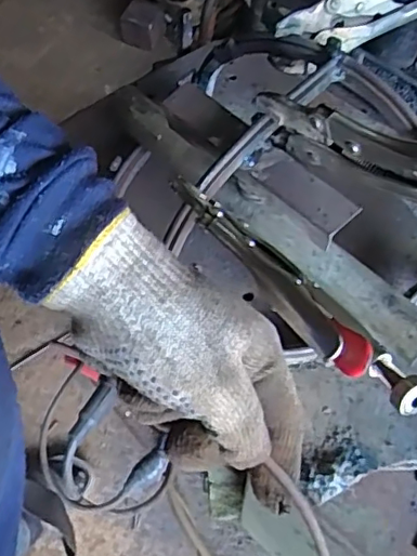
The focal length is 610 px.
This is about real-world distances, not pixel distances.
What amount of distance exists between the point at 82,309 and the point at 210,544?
3.175ft

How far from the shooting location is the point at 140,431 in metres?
1.230

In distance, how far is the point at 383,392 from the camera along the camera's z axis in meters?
0.401

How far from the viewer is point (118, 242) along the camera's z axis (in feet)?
0.905

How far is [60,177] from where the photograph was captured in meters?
0.269

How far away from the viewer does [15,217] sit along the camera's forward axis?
26.7 cm

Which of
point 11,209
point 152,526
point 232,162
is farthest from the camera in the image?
point 152,526

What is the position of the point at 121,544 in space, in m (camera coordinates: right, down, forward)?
(-0.154, 0.464, 1.134)

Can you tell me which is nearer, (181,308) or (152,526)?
(181,308)

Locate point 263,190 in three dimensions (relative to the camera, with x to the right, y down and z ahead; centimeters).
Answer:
(3.4, -5.5, 37.7)

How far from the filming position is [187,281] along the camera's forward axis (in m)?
0.287

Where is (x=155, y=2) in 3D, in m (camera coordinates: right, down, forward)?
(-0.154, -0.801, 1.687)

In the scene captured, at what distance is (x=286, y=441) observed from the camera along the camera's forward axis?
1.036 ft

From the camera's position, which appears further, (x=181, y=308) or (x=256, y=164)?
(x=256, y=164)

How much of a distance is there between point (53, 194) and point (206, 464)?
0.144 m

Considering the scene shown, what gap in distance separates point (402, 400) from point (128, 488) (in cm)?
69.5

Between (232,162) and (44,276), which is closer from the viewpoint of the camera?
(44,276)

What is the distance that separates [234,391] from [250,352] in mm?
22

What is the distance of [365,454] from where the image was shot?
0.380m

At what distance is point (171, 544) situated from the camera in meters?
1.140

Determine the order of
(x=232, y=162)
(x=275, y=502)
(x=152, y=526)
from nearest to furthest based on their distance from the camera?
1. (x=275, y=502)
2. (x=232, y=162)
3. (x=152, y=526)

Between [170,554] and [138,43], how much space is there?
1344 mm

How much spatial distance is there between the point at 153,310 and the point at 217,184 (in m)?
0.121
